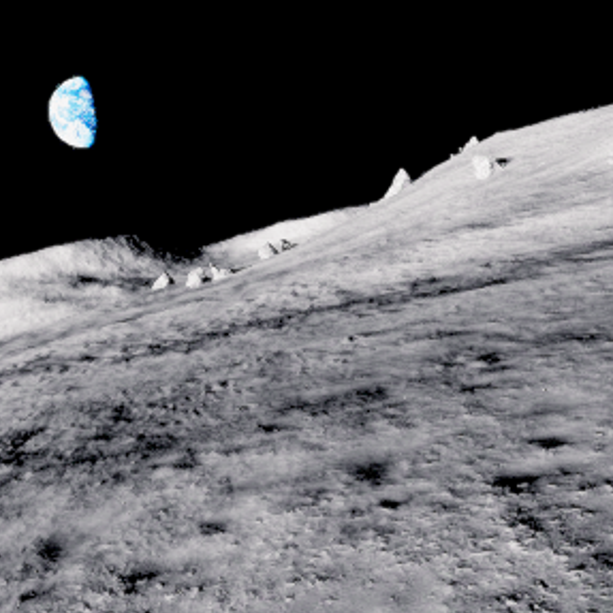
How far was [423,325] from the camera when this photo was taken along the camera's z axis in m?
18.7

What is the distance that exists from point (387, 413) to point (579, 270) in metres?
12.7

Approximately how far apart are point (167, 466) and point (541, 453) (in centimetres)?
666

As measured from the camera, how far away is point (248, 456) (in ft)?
35.7

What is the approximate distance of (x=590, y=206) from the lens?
124ft

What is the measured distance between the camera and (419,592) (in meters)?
5.26

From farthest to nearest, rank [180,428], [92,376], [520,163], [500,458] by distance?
[520,163], [92,376], [180,428], [500,458]

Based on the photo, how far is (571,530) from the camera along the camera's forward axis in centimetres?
543

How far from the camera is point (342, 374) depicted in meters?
15.1

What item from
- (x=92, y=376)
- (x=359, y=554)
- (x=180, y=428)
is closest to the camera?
(x=359, y=554)

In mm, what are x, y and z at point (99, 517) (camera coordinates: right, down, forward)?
(-2841, 3020, 10014)

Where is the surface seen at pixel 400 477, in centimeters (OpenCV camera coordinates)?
(113, 206, 795)

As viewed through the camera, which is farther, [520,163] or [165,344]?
[520,163]

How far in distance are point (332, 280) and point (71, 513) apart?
3215 centimetres

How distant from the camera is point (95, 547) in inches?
347

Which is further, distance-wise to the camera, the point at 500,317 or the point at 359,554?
the point at 500,317

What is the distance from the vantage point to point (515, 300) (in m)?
18.6

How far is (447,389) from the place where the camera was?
444 inches

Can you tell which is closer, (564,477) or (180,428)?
(564,477)

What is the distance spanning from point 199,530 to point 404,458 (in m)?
2.64

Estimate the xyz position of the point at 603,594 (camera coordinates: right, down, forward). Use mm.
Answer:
(2106, 2059, 4402)

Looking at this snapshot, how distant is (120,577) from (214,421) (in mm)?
6544

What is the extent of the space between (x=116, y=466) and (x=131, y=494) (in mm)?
2186
